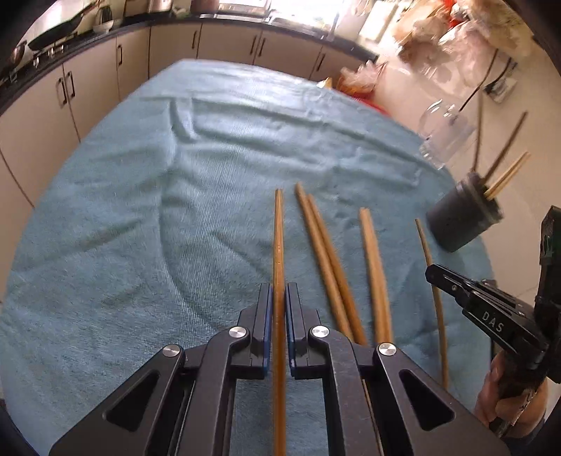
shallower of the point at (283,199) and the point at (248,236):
the point at (248,236)
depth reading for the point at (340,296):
15 centimetres
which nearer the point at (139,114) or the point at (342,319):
the point at (342,319)
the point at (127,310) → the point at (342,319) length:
15 centimetres
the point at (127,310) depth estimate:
11 centimetres
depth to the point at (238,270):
15 centimetres
